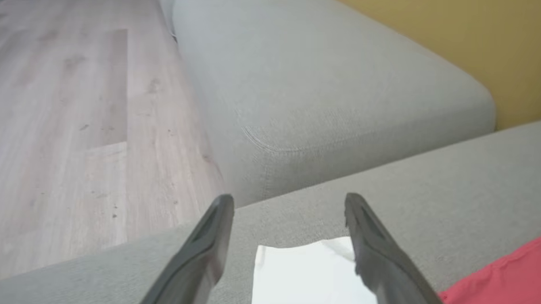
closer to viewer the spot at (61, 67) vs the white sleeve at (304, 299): the white sleeve at (304, 299)
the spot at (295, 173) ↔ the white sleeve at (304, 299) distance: 25 centimetres
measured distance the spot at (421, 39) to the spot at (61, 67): 163 centimetres
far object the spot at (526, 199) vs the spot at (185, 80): the spot at (185, 80)
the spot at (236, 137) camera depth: 51 centimetres
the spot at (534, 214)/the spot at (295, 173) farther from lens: the spot at (295, 173)
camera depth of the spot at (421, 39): 77 centimetres
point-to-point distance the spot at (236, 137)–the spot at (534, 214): 43 centimetres
